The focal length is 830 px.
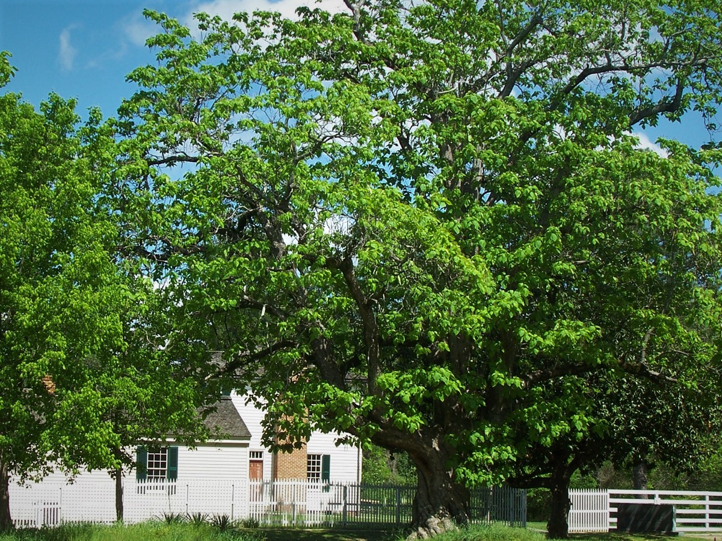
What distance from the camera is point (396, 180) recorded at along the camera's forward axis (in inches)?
848

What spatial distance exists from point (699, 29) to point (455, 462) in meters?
12.1

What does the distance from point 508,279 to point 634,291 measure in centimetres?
357

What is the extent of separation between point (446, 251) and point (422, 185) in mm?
3156

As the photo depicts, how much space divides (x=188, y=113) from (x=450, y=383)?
8.60 m

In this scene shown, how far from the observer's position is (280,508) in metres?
33.2

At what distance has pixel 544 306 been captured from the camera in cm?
1886

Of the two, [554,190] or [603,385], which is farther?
[603,385]

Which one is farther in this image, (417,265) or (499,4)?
(499,4)

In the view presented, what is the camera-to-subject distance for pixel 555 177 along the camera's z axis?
1952 cm

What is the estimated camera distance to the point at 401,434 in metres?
19.8

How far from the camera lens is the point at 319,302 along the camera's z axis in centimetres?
1752

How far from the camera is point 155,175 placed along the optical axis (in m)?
18.5

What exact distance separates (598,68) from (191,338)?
12.5 metres

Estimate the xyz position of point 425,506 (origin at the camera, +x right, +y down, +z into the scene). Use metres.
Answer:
(1.58, 5.84, 20.45)

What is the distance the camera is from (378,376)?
17438 millimetres

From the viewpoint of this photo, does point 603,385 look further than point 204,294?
Yes

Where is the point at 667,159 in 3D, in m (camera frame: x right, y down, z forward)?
(6.70, -2.43, 18.09)

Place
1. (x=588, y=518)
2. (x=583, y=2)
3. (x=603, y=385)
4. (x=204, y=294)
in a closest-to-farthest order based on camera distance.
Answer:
(x=204, y=294), (x=583, y=2), (x=603, y=385), (x=588, y=518)

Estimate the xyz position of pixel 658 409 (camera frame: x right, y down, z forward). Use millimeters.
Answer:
(8871, 4135, 24672)

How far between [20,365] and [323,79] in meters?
10.2

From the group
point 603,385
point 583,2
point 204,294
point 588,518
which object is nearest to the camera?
point 204,294

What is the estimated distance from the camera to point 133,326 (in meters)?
18.0
